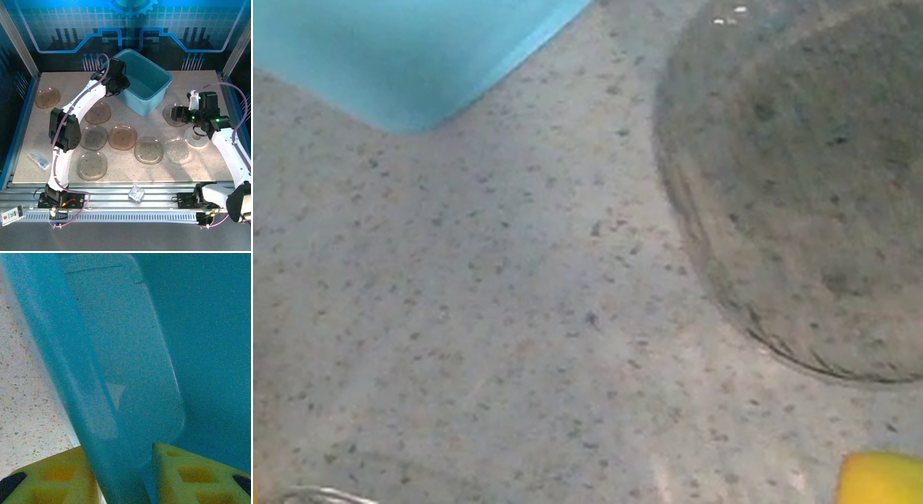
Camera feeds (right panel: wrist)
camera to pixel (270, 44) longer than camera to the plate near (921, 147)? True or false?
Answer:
False.
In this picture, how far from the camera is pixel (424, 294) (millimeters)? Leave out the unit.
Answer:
327
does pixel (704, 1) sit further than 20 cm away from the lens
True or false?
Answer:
True.
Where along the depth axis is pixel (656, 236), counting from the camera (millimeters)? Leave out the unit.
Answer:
306
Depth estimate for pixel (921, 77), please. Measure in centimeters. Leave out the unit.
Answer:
29.1
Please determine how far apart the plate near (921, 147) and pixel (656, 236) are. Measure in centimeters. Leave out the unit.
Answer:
9.0
